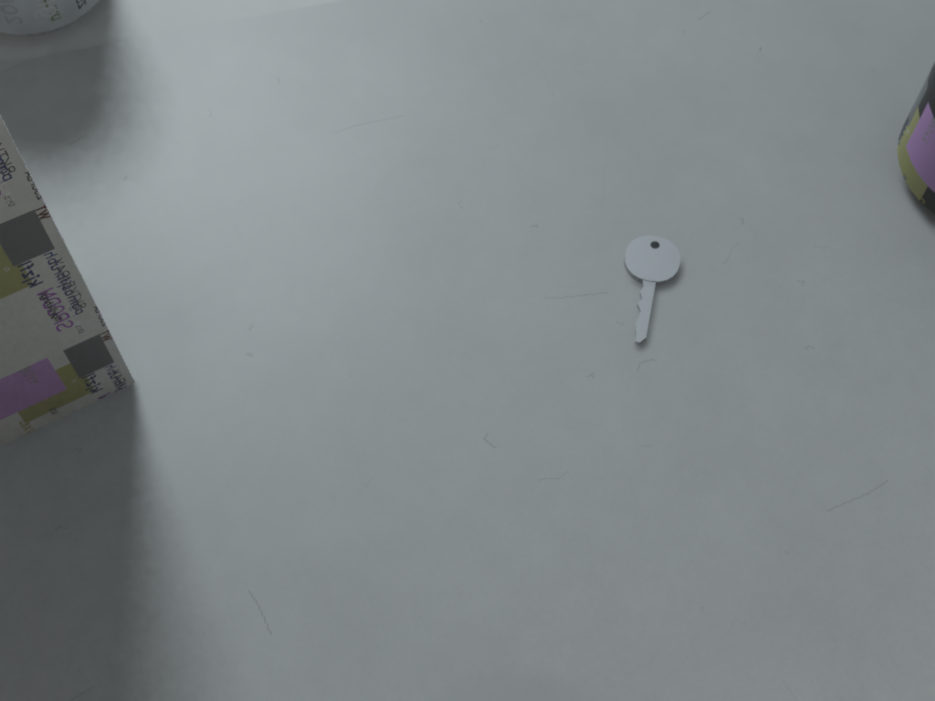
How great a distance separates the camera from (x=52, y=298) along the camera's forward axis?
16.08 inches

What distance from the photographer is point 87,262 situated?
50.5cm

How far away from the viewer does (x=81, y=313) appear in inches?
16.66

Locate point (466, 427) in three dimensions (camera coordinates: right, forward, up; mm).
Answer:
(-1, 466, -31)

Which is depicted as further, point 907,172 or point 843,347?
point 907,172

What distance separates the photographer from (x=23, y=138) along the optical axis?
0.54 meters

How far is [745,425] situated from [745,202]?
0.364ft

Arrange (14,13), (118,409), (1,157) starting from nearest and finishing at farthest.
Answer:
(1,157)
(118,409)
(14,13)

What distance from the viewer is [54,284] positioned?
0.40 metres

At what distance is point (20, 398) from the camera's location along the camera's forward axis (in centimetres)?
44.3

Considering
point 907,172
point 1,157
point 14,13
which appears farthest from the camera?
point 14,13

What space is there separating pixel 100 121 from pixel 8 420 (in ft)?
0.53

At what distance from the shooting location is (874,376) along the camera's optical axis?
479 mm

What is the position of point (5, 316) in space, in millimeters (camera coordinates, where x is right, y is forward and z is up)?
(-158, 403, 12)

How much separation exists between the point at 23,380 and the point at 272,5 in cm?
24.5

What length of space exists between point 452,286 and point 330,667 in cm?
16.7

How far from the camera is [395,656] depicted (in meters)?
0.42

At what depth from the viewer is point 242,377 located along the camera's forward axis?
0.48 m

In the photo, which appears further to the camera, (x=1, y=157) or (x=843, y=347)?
(x=843, y=347)

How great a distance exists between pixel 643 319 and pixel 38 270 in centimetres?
23.6

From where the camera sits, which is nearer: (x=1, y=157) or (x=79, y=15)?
(x=1, y=157)

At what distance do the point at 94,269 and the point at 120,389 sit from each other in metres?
0.06

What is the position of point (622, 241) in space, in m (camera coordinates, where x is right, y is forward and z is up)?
(0.067, 0.511, 0.047)
